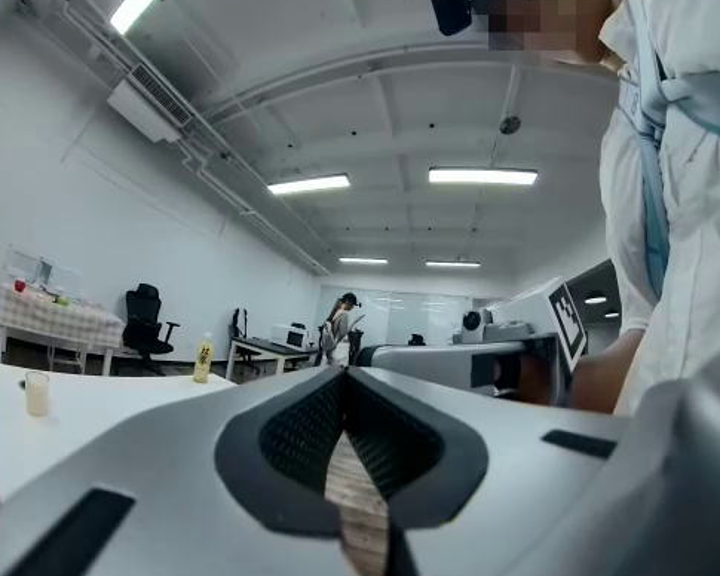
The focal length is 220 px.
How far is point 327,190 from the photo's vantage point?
161.68 inches

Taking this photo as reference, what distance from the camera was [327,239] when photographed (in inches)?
242.46

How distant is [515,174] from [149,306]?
15.069 feet

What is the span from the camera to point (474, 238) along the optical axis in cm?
525.5

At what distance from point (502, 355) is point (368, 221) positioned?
17.511 feet

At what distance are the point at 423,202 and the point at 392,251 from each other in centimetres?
224.0

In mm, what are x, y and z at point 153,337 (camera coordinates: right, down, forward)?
(-2486, 683, 2111)

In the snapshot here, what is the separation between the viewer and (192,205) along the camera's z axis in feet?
9.088

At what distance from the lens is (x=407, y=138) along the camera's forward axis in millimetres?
2632

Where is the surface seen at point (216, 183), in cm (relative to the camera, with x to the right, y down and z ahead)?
(-202.3, -144.2, 257.4)

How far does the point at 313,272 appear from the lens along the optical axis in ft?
21.408

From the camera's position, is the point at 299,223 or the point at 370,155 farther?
the point at 299,223

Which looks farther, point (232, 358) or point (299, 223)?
point (299, 223)

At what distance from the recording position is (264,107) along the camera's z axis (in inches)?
86.66

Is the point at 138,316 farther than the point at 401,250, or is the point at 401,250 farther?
the point at 401,250

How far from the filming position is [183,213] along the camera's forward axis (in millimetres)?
2647

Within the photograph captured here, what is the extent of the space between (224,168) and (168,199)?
108.2cm
